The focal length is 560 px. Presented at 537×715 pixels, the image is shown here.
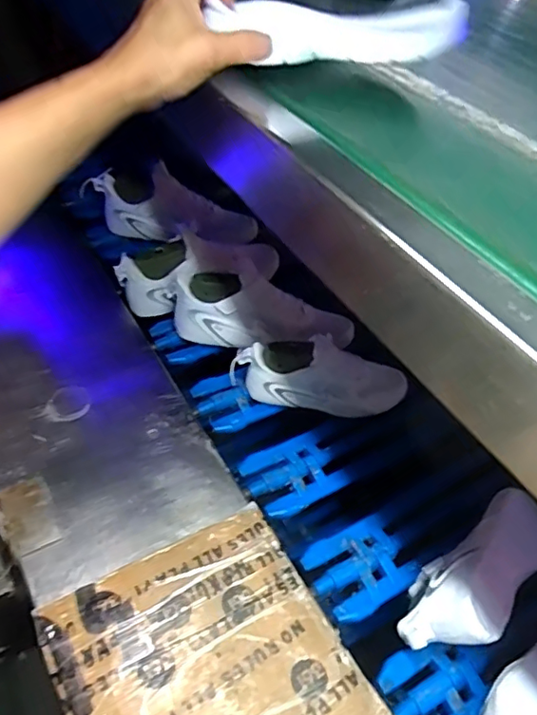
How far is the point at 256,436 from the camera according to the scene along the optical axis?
74.5 centimetres

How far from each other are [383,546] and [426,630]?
12.8cm

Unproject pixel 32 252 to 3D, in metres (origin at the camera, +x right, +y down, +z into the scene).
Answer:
(-0.420, -0.188, 1.017)

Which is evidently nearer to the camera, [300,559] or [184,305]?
[300,559]

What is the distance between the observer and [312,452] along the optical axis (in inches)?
29.12

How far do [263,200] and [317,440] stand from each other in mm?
514

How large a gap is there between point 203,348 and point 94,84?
46.6cm

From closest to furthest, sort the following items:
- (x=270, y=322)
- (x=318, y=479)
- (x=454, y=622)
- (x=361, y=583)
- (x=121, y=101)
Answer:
(x=121, y=101) < (x=454, y=622) < (x=361, y=583) < (x=318, y=479) < (x=270, y=322)

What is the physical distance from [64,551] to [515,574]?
1.548 feet

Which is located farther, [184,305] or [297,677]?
[184,305]

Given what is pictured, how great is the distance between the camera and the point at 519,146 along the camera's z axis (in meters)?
0.462

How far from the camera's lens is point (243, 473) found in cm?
70.1

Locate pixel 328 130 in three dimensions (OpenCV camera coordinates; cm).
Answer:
(6.3, -24.0, 59.6)

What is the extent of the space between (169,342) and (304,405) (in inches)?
9.39

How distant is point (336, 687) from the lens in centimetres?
50.8

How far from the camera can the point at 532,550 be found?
1.989ft

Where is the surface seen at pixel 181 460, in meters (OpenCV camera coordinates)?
(-0.105, 0.123, 0.676)

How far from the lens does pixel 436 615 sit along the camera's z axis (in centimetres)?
53.1

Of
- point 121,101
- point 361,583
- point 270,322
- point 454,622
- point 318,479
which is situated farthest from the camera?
point 270,322

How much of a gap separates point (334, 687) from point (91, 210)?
0.866 meters

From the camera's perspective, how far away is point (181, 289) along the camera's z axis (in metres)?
0.812

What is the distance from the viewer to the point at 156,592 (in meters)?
0.559

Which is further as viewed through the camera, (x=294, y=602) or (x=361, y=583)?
(x=361, y=583)
